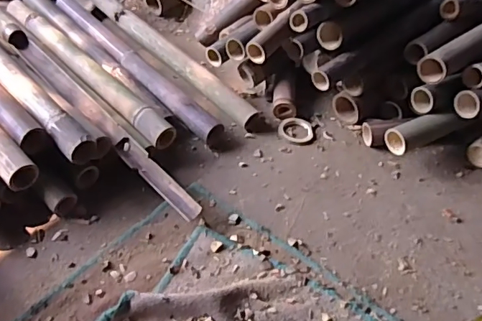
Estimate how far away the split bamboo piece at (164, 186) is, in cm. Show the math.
Edges: (122, 144), (199, 220)
Real size ≈ 20.4 cm
Size in pixels = sqrt((199 - 122)^2 + (220 - 144)^2) = 108 px
Focal length ≈ 480 px
Depth = focal length * real size / size in pixels = 480 * 20.4 / 108 = 90.7 cm
